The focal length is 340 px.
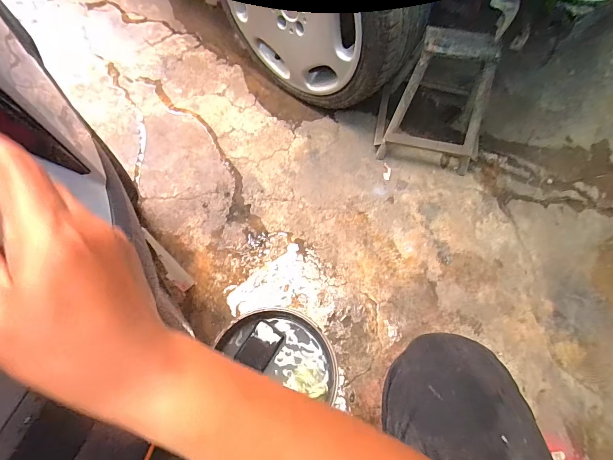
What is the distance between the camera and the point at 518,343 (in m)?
0.82

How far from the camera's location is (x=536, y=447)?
39.3 cm

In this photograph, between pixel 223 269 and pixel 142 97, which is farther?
pixel 142 97

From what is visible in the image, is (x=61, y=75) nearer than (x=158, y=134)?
No

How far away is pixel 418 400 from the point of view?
43.1 cm

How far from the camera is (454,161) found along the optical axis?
1.04 metres

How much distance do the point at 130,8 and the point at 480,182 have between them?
1.52 meters

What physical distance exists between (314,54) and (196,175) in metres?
0.50

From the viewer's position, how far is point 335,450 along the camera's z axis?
0.700 ft

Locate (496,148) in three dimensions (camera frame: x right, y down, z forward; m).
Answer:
(0.633, -0.272, 1.127)

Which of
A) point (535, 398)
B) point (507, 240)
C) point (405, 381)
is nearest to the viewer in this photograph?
point (405, 381)

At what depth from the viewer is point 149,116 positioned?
1.15 metres

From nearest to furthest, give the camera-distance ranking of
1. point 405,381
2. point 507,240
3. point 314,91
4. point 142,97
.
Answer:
point 405,381
point 507,240
point 314,91
point 142,97

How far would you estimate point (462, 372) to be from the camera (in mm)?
426

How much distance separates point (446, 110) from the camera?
112.9 centimetres

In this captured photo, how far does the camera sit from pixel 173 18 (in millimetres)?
1359

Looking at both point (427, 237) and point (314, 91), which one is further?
point (314, 91)

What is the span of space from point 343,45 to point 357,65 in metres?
0.07

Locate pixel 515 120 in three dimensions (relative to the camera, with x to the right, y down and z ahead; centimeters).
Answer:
(69.7, -36.6, 112.7)

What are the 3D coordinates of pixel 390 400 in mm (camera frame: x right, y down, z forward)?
(120, 243, 482)

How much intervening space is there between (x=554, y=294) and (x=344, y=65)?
830mm

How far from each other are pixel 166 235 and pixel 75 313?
83.8 centimetres

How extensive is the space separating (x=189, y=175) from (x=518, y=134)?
1068 millimetres
